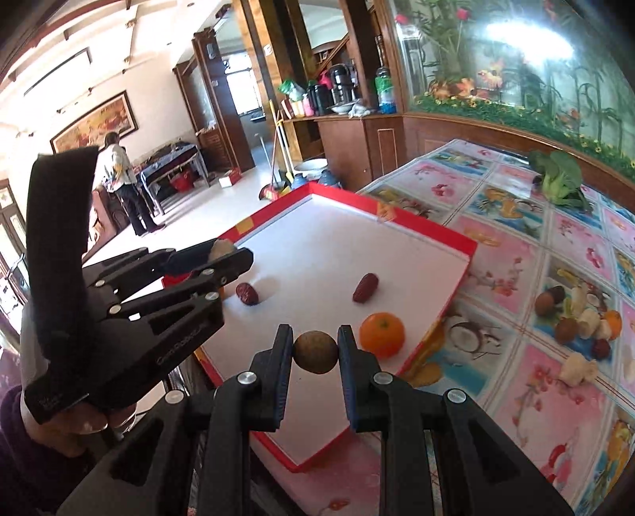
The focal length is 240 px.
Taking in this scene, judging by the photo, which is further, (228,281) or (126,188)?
(126,188)

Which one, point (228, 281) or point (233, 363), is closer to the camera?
point (228, 281)

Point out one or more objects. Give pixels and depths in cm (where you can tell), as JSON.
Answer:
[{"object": "orange", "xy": [382, 334], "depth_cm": 16.0}, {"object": "small round brown fruit", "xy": [316, 353], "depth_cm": 10.5}, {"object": "person", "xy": [123, 187]}]

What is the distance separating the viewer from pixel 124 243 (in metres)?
2.54

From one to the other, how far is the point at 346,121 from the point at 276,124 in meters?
0.76

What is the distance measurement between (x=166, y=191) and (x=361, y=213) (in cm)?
396.4

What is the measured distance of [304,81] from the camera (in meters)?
1.62

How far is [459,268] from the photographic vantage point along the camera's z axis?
219mm

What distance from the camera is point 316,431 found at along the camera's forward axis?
0.14m

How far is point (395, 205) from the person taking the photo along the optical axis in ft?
1.09

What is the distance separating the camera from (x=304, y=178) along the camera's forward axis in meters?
1.64

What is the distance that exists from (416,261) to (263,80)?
221.2cm

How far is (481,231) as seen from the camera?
10.21 inches

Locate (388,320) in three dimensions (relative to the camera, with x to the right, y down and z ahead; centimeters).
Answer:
(5.2, 3.7, 16.5)

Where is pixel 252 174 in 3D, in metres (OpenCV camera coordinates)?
(-0.862, -1.301, 3.125)

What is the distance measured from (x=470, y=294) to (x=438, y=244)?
0.230 feet

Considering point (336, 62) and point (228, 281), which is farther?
point (336, 62)

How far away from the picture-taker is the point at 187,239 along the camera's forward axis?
208.2 cm
